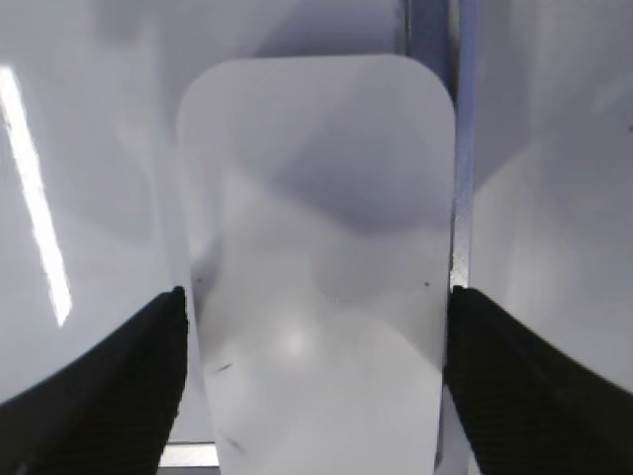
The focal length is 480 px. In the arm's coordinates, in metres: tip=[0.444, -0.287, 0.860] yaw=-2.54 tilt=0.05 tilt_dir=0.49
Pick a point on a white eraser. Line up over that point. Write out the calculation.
White eraser: pixel (316, 257)
Spot straight below the gripper: (314, 321)
Error right in the image ~ 0.000 m
Error up in the image ~ 0.018 m
Image right, in the arm's axes = (cos(yaw), sin(yaw)) = (cos(-2.54), sin(-2.54)) = (-0.824, -0.566)
Image up, in the arm's axes = (-sin(yaw), cos(yaw)) = (0.566, -0.824)
Move = error right * image right + error up * image up = 0.000 * (-0.824, -0.566) + 0.018 * (0.566, -0.824) = (0.010, -0.015) m
Target = tip + move = (0.444, -0.287) + (0.010, -0.015) = (0.454, -0.302) m
Distance to move = sqrt(0.010**2 + (-0.015)**2) = 0.018 m
Lined up already (within 0.02 m)? 0.018 < 0.02, so yes
